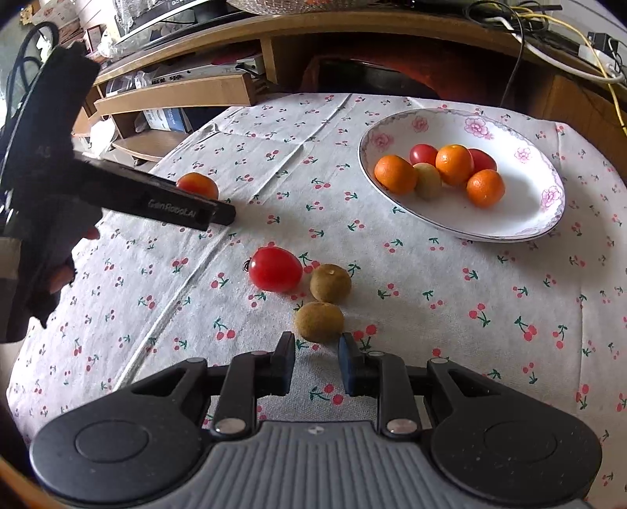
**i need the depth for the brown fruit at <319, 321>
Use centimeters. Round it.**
Depth: 15cm.

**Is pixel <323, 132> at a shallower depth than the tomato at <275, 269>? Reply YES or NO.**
NO.

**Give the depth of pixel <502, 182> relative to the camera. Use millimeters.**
Close to 185mm.

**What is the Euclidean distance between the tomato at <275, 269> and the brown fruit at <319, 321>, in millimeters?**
roughly 54mm

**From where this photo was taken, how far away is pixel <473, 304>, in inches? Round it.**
Roughly 7in from the viewpoint.

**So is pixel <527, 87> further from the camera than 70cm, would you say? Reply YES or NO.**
NO.

